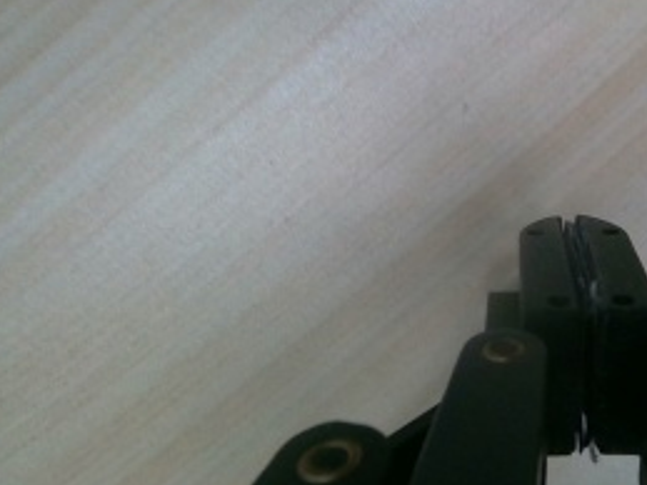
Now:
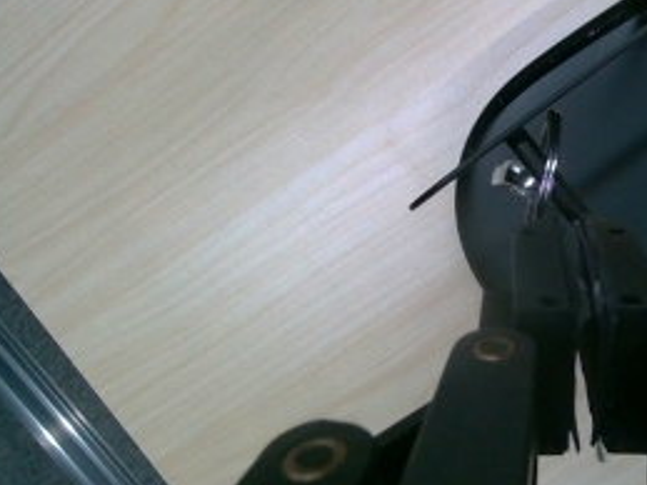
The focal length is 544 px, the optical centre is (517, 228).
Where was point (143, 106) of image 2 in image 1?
out of view
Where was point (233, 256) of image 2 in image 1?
out of view
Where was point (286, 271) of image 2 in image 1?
out of view
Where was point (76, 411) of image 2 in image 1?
out of view
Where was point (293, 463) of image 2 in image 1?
on the gripper
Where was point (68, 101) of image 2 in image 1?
out of view
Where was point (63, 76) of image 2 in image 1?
out of view
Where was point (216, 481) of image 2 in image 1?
out of view
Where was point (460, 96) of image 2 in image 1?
out of view
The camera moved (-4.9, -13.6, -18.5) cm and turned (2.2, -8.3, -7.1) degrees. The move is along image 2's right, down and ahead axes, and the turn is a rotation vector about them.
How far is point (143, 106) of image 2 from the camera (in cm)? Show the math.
In image 1: out of view, so can't triangulate
Depth by eye ≈ 28.5 cm
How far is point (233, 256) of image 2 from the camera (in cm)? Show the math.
In image 1: out of view, so can't triangulate
Depth by eye ≈ 29.4 cm
